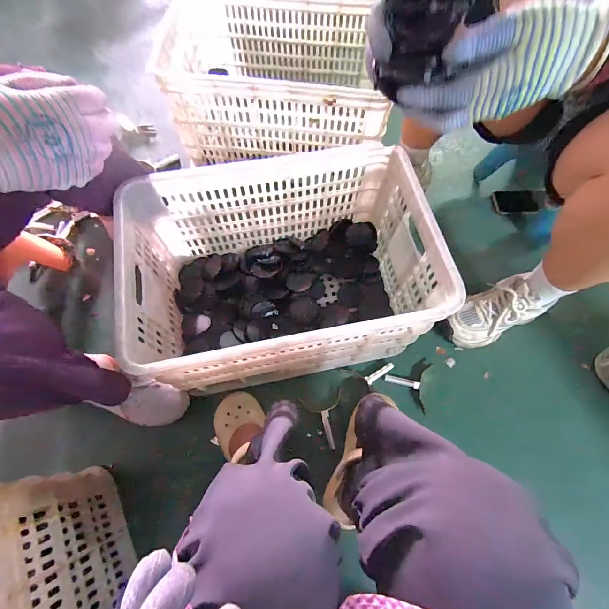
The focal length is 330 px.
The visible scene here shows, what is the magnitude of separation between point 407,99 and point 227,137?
2.180 feet

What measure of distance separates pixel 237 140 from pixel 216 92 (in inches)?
5.34

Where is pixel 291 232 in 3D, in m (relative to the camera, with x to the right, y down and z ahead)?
(-0.033, -0.184, 0.840)

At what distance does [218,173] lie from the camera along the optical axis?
24.82 inches

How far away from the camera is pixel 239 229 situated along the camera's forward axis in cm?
78.4

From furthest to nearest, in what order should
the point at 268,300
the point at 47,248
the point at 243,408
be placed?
the point at 47,248 → the point at 268,300 → the point at 243,408

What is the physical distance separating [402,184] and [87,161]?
1.738 ft

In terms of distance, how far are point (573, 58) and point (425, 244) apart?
32.7cm

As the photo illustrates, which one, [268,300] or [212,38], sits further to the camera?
[212,38]

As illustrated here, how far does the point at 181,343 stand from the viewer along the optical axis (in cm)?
73.3

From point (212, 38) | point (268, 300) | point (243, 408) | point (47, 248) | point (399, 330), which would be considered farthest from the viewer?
point (212, 38)

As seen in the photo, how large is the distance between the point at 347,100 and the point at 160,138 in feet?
2.18

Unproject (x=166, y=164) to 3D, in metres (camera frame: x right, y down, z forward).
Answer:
(-0.429, -0.435, 1.032)

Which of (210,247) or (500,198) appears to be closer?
(210,247)

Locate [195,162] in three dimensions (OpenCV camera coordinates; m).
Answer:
(-0.318, -0.416, 0.966)

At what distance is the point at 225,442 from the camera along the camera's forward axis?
667 mm

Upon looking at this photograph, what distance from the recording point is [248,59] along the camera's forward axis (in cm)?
104.9

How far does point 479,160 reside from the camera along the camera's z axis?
1.00 m

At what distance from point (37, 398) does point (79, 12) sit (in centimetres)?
218.2

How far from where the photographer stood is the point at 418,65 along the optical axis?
320 millimetres

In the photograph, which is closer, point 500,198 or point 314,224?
point 314,224

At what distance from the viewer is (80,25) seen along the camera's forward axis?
67.53 inches

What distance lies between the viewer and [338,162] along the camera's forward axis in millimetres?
665
